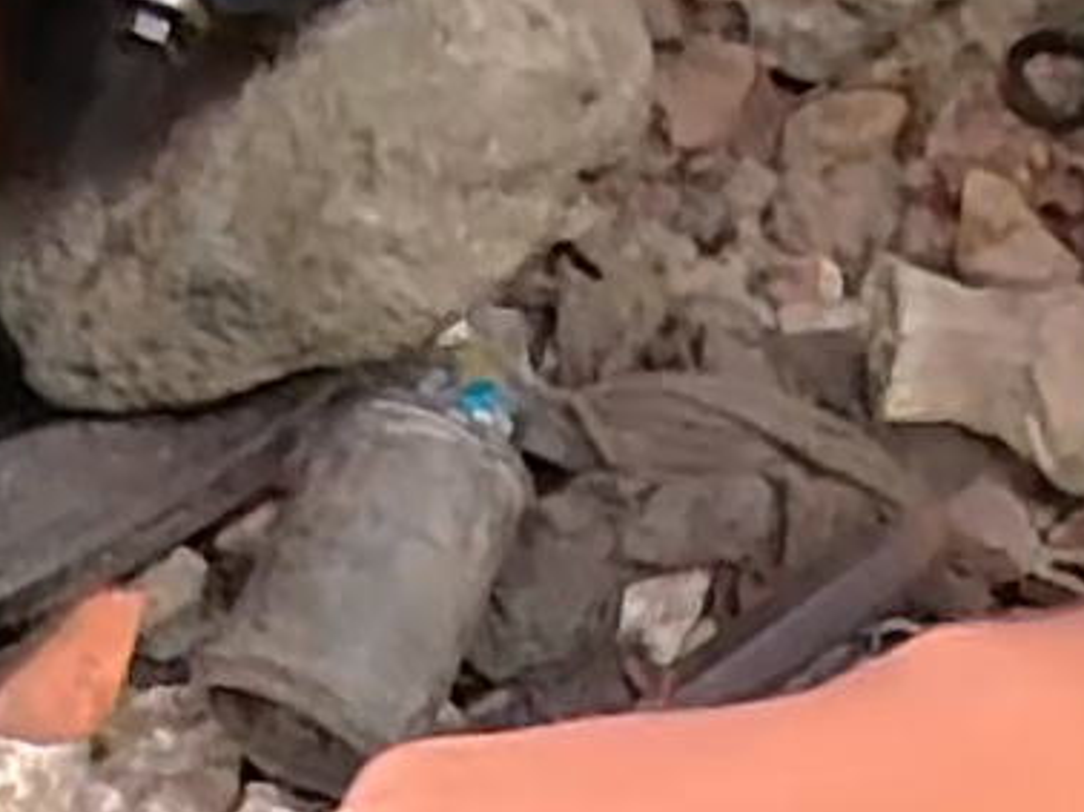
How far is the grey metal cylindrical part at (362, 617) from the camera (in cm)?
71.9
